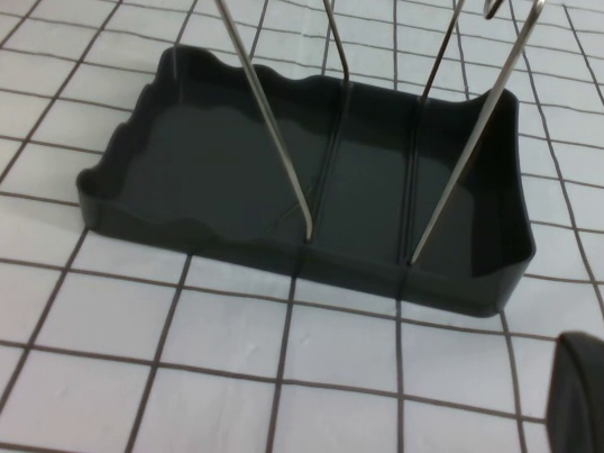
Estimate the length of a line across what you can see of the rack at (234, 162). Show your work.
True size ≈ 20.6 cm
Edges: (141, 94), (517, 115)
Size in the image = sqrt((517 - 141)^2 + (115 - 94)^2) = 377 px
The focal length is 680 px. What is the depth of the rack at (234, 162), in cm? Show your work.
Depth = focal length * true size / size in the image = 680 * 20.6 / 377 = 37.2 cm
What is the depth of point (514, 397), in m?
0.289
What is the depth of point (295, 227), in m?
0.340
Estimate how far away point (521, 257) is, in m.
0.309
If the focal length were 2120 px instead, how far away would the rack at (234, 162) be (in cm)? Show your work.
Depth = focal length * true size / size in the image = 2120 * 20.6 / 377 = 115.8 cm
